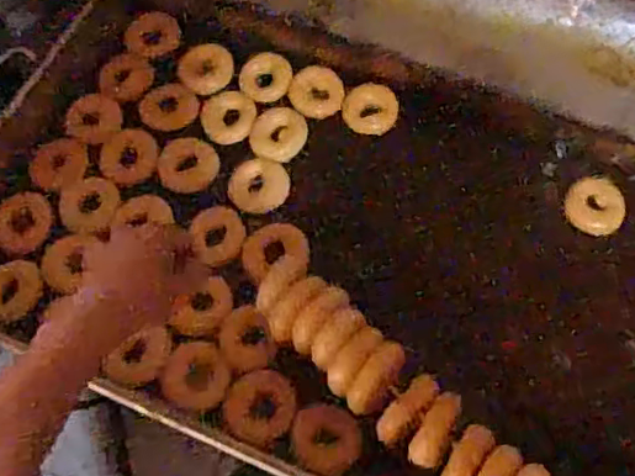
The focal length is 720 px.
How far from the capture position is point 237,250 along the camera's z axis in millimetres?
841

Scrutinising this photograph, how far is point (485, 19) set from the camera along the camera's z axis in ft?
2.73

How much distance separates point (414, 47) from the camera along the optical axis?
0.87 m

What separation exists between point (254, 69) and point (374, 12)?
6.78 inches

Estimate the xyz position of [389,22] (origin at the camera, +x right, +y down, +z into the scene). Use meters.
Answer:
(0.089, -0.270, 0.870)

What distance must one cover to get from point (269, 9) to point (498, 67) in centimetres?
30.1

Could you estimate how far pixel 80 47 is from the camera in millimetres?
904

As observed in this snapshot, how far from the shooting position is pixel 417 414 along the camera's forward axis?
69.0 cm

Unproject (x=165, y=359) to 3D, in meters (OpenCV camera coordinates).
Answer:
(-0.160, 0.124, 0.812)

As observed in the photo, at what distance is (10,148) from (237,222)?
285 millimetres

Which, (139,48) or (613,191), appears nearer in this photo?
(613,191)

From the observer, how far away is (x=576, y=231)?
0.86 metres

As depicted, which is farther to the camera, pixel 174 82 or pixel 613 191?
pixel 174 82

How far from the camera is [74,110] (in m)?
0.91

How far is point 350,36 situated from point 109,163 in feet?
1.10

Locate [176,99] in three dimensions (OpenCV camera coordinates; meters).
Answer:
(-0.178, -0.181, 0.925)

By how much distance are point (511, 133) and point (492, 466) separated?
0.40m

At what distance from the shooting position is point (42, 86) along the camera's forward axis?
89.2 cm

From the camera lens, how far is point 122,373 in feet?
2.64

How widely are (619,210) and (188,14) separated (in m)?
0.59
